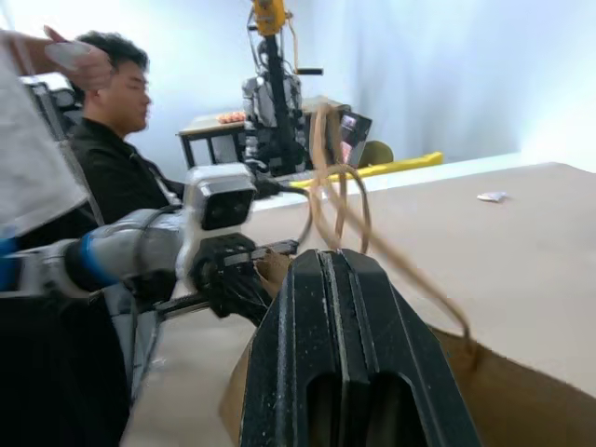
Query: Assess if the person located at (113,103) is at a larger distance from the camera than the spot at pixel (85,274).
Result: yes
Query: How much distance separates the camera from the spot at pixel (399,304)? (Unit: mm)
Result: 70mm
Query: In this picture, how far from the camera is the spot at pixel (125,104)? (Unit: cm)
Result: 93.0cm
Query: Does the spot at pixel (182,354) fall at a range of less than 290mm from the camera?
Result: no
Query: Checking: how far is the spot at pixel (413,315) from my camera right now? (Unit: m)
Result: 0.068m
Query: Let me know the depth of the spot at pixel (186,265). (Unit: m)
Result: 0.289m
